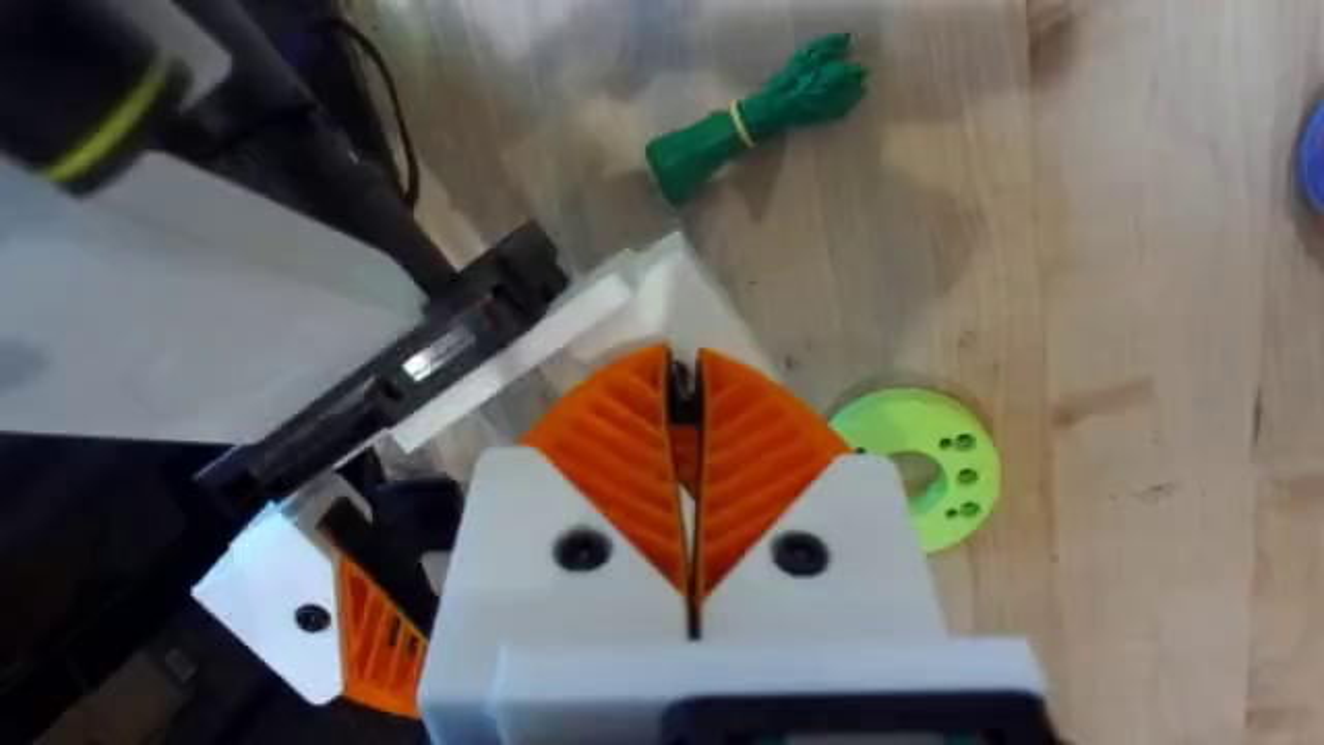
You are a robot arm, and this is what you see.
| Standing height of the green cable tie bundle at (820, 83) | 2.7 centimeters. |
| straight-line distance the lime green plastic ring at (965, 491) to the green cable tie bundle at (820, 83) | 20.5 centimeters. |
